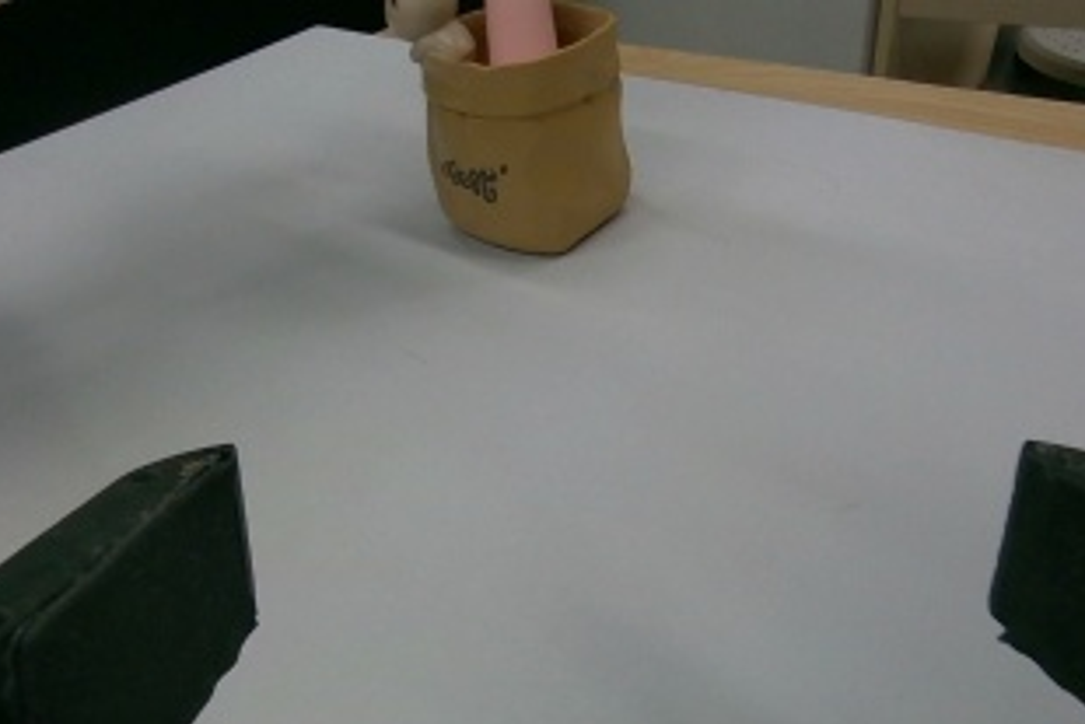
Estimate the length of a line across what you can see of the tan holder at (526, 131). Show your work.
True size ≈ 7.5 cm
Edge pixels: (430, 139), (621, 122)
Size in the image = √((621 − 430)² + (139 − 122)²) = 192 px
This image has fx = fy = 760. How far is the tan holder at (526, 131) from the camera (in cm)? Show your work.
Distance = focal length × true size ÷ size in the image = 760 × 7.5 ÷ 192 = 29.7 cm
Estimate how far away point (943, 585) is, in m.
0.172
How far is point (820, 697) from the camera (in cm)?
15.8
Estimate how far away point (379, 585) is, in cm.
19.8
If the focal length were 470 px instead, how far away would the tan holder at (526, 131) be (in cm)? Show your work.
Distance = focal length × true size ÷ size in the image = 470 × 7.5 ÷ 192 = 18.4 cm
